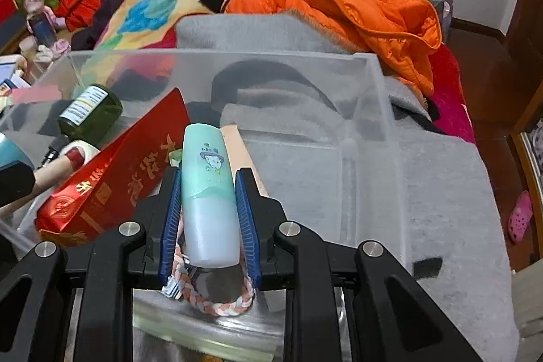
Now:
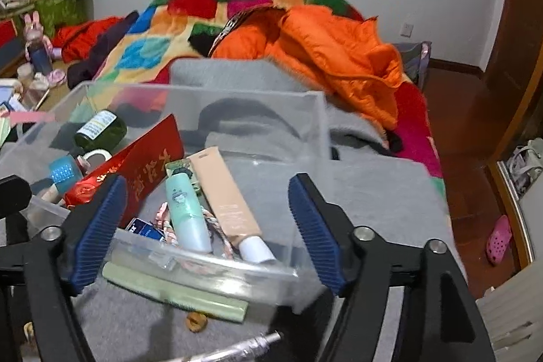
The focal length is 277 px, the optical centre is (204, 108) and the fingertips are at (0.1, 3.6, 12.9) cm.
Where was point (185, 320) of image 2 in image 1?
out of view
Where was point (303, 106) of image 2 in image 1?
[341, 69]
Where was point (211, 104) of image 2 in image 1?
[226, 69]
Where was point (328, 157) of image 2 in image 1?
[392, 138]
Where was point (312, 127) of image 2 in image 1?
[359, 97]
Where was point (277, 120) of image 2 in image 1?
[307, 87]
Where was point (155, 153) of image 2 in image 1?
[156, 141]
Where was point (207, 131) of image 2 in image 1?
[222, 103]
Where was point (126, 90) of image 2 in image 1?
[127, 57]
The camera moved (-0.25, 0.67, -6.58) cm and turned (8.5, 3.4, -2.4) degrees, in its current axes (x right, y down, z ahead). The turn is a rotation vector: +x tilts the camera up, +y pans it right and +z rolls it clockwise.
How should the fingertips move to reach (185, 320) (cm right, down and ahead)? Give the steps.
Same point in image 1: out of view, so can't triangulate
Estimated depth ≈ 14.6 cm
Right of the camera ≈ -1.3 cm
Down from the camera ≈ 14.3 cm
From the fingertips = (right, down, depth) - fingertips = (-1.3, 14.3, 14.6) - (0.1, 3.6, 12.9) = (-1.4, 10.7, 1.7) cm
Between the fingers? no
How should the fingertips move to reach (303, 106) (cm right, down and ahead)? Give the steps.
Same point in image 1: (341, 69)
Lens distortion: too large to triangulate
Estimated depth ≈ 23.2 cm
Right of the camera ≈ 8.6 cm
Down from the camera ≈ -0.2 cm
From the fingertips = (right, down, depth) - fingertips = (8.6, -0.2, 23.2) - (0.1, 3.6, 12.9) = (8.5, -3.8, 10.3) cm
Between the fingers? no
